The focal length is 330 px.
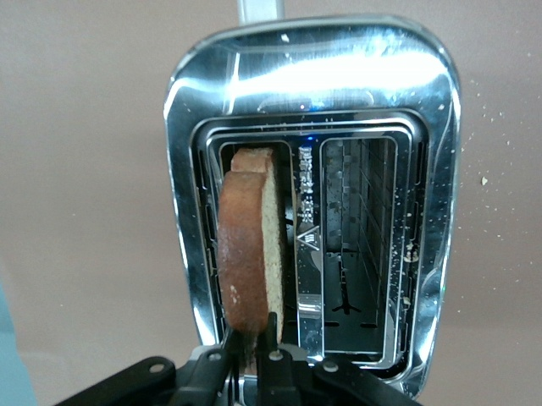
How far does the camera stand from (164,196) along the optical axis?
0.38 metres

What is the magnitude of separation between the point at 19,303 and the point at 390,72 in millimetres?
561

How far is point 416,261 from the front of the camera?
176mm

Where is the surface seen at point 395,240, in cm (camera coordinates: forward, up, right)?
(17.5, -1.8, 6.5)

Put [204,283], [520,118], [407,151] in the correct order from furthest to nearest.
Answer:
1. [520,118]
2. [204,283]
3. [407,151]

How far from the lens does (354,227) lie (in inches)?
8.04

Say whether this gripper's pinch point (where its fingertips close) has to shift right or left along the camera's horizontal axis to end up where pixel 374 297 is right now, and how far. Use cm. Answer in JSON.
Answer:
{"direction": "right", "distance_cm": 7.4}

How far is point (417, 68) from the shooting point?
0.14 m

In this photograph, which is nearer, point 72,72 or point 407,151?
point 407,151

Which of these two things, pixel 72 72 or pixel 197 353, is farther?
pixel 72 72

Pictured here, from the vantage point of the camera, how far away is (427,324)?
0.19 m

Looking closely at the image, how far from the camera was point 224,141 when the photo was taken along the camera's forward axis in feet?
0.54

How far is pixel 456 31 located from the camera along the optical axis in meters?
0.29

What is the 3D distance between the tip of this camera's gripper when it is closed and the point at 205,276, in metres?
0.04

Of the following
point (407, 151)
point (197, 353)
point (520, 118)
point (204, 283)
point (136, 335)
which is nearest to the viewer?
point (197, 353)

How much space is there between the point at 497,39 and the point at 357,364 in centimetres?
30.1

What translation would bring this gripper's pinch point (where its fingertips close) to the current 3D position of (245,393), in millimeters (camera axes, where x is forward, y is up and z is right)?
(51, -61, -9)

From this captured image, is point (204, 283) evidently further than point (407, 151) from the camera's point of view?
Yes

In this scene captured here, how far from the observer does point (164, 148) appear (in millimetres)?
360

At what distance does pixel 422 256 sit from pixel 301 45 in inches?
4.83

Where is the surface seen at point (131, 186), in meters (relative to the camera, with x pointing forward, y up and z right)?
(0.381, 0.024, -0.165)

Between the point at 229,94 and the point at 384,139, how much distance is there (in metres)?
0.08

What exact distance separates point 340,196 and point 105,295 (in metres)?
0.38

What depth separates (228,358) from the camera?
0.12 meters

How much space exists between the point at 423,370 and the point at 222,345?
14.2 cm

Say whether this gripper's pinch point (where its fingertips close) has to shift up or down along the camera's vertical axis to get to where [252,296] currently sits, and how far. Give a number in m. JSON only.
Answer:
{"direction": "up", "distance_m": 0.024}

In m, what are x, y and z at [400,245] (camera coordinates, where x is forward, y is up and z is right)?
(0.175, -0.021, 0.068)
